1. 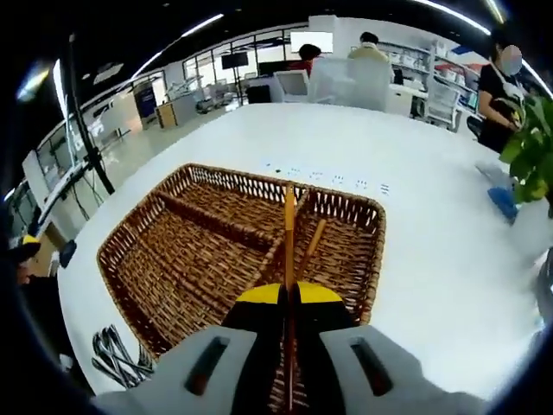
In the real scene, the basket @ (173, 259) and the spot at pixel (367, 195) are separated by 309 millimetres, point to point.
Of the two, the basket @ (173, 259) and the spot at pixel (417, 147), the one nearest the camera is the basket @ (173, 259).
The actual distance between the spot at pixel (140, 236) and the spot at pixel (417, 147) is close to 684 millimetres.
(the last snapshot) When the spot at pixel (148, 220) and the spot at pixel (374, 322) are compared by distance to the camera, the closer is the spot at pixel (374, 322).
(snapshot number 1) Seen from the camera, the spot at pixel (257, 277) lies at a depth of 144 millimetres.
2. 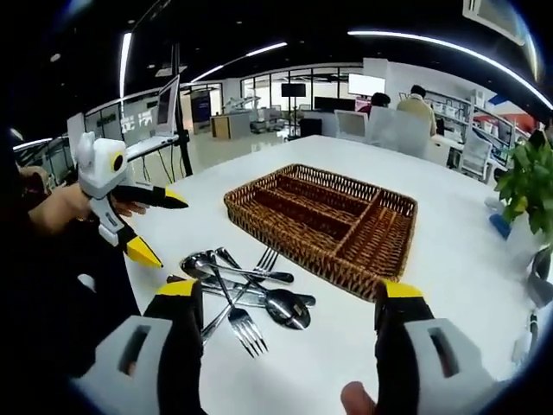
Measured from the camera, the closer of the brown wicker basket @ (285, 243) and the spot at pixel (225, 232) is the brown wicker basket @ (285, 243).
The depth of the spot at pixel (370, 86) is 2246 millimetres.
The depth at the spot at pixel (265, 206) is 414 millimetres.
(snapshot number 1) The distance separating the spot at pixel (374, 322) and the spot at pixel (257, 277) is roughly 129 millimetres.
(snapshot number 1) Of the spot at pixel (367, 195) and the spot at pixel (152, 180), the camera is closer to the spot at pixel (367, 195).
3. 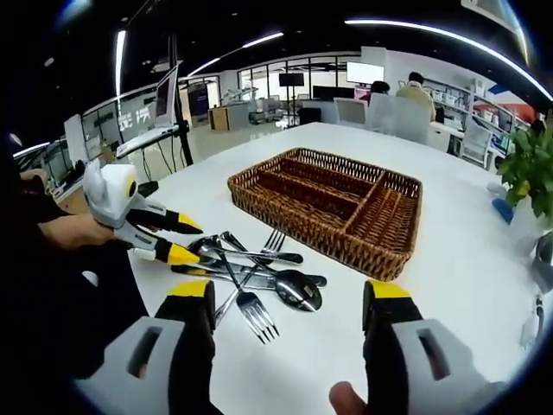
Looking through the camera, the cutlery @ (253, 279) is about 225 millimetres away.
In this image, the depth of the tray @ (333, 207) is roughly 316 millimetres.
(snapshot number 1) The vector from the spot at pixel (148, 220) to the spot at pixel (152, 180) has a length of 190 millimetres.
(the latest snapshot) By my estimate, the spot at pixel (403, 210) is 319 millimetres from the camera.
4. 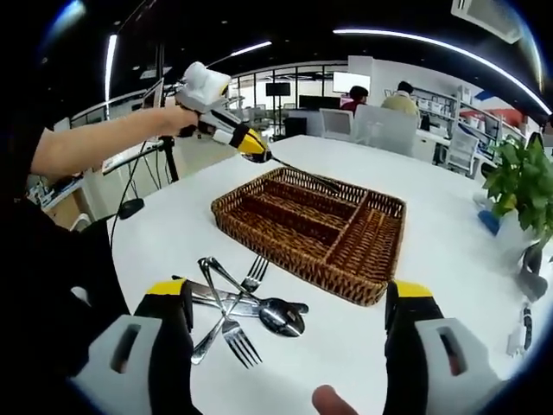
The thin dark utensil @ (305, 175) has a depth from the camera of 477 millimetres.
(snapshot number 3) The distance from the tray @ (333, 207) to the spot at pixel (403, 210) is 157 millimetres.
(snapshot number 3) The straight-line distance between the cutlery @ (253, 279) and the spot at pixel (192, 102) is 6498 millimetres.
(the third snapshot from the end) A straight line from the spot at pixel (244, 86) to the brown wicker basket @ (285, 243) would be 6763 millimetres long.
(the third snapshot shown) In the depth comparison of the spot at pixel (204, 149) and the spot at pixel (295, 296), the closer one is the spot at pixel (295, 296).
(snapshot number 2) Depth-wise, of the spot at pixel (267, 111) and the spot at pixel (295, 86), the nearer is the spot at pixel (295, 86).
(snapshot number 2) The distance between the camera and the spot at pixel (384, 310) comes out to 72 millimetres.
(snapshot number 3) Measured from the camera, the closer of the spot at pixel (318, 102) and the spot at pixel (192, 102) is the spot at pixel (318, 102).
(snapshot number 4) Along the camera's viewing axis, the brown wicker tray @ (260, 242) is 289 millimetres out.
